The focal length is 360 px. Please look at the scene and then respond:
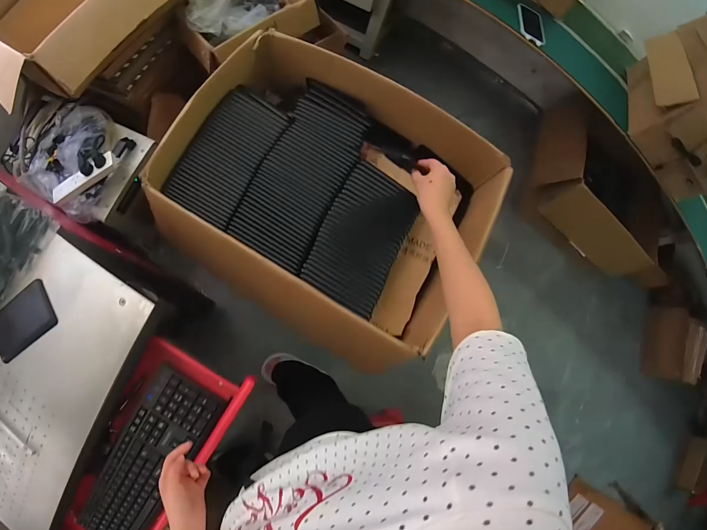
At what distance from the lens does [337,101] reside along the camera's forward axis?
749 millimetres

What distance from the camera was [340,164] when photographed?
72.7 centimetres

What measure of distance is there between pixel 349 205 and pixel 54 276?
1.891ft

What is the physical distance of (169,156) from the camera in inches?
25.03

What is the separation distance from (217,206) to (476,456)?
637 mm

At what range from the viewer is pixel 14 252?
0.38m

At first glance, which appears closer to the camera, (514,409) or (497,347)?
(514,409)

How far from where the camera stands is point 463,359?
33.2cm

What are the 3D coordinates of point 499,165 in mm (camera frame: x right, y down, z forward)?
(320, -213, 709)

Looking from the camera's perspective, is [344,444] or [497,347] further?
[344,444]

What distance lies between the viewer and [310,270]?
0.69 metres

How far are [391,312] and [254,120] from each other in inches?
19.79

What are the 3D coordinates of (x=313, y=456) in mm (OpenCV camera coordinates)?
(-38, 219, 371)

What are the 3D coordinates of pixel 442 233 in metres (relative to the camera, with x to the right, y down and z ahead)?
(0.122, -0.043, 0.480)

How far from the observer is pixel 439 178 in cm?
53.4

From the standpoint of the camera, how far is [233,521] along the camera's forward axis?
35.4 cm

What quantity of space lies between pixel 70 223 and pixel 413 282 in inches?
33.94

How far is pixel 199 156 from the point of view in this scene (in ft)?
2.22

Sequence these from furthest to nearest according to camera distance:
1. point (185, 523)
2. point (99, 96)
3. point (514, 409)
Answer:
point (99, 96)
point (185, 523)
point (514, 409)

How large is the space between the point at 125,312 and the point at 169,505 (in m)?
0.29

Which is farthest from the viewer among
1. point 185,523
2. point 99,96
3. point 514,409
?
point 99,96

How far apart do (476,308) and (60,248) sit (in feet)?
2.02
